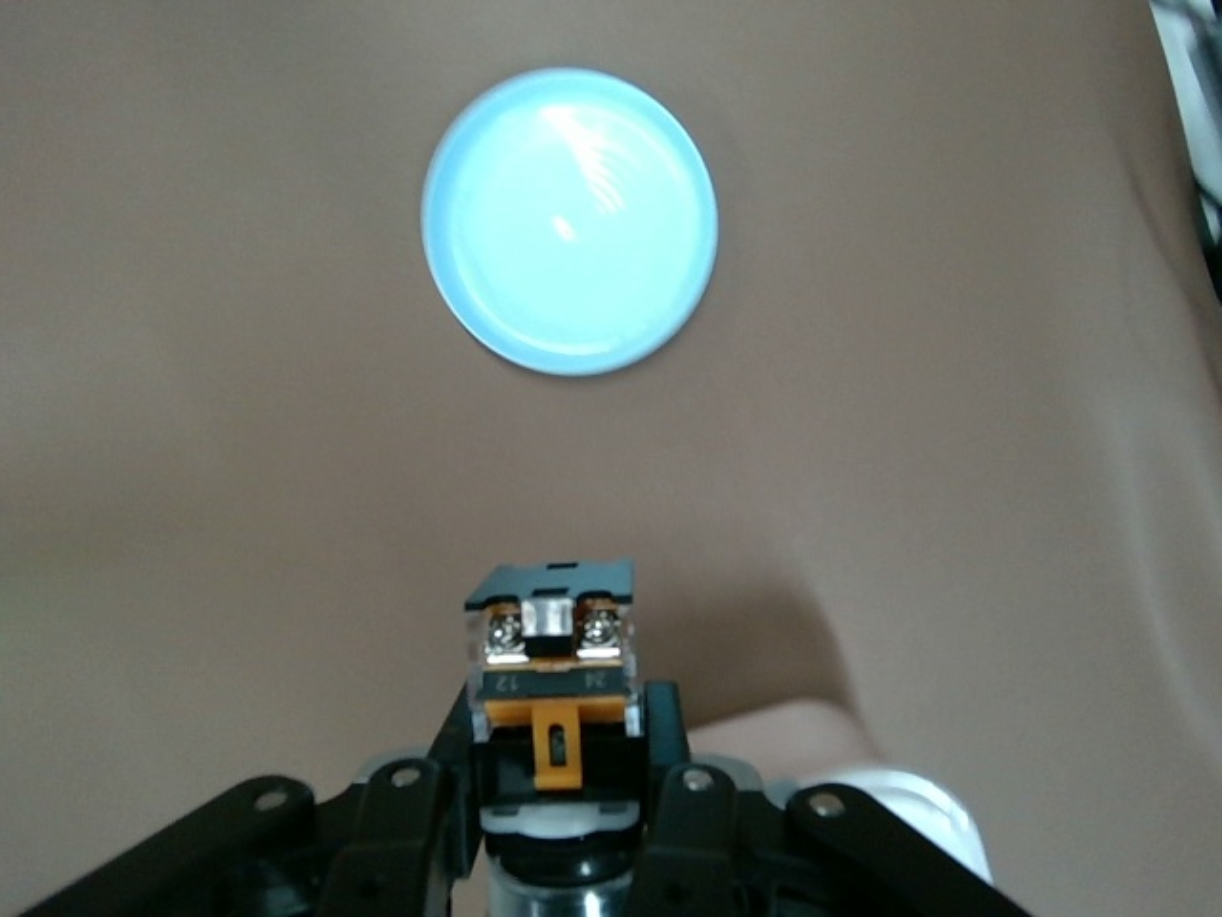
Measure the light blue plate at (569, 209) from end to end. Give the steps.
Physical span ≈ 18.7 cm
Opposite edges: (569, 69), (569, 373)
Span in the image = 373 - 69 = 304 px
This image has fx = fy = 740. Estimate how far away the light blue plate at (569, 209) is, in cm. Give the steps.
Distance = focal length × physical span / span in the image = 740 × 18.7 / 304 = 45.5 cm
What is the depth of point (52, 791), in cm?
55.7
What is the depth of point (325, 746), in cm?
54.9
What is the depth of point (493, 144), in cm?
47.2
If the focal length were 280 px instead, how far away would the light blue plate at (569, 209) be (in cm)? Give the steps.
Distance = focal length × physical span / span in the image = 280 × 18.7 / 304 = 17.2 cm
